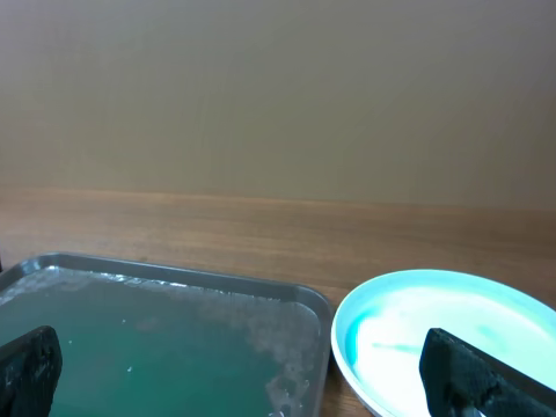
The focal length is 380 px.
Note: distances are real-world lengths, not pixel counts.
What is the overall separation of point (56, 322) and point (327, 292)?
29.0 centimetres

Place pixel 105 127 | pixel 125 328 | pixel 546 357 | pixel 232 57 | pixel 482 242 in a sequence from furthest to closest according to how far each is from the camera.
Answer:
pixel 105 127 → pixel 232 57 → pixel 482 242 → pixel 125 328 → pixel 546 357

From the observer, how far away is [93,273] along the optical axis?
0.452 meters

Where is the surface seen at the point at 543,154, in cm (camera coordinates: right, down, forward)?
(36.0, -7.4, 54.5)

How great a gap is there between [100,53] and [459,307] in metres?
0.631

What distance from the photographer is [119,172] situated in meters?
0.696

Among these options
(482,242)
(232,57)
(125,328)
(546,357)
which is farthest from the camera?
(232,57)

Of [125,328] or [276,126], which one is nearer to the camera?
[125,328]

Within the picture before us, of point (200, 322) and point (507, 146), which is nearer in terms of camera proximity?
point (200, 322)

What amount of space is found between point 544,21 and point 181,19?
18.70 inches

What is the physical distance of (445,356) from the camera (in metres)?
0.088

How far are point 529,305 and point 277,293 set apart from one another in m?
0.225

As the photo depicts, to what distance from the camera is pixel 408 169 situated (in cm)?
58.9

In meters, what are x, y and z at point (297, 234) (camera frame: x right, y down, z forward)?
(0.025, 0.037, 0.534)

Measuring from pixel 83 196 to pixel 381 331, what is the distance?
0.607 meters

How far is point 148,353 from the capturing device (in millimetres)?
333

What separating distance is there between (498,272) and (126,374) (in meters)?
0.402

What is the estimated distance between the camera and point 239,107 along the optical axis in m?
0.596

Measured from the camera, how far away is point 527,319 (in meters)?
0.344

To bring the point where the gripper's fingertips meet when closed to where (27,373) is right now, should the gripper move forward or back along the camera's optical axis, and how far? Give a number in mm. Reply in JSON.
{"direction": "back", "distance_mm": 19}

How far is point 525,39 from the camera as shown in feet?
1.613

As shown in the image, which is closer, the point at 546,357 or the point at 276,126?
the point at 546,357

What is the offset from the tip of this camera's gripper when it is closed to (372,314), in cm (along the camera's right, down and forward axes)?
(9.8, 6.6, 27.0)

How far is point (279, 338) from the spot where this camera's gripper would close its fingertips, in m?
0.269

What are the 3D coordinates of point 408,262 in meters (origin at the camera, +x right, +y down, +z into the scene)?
(0.154, 0.064, 0.464)

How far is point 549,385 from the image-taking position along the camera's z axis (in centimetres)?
29.6

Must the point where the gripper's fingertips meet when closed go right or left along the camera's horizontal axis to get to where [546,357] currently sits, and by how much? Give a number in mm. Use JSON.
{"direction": "right", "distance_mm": 220}
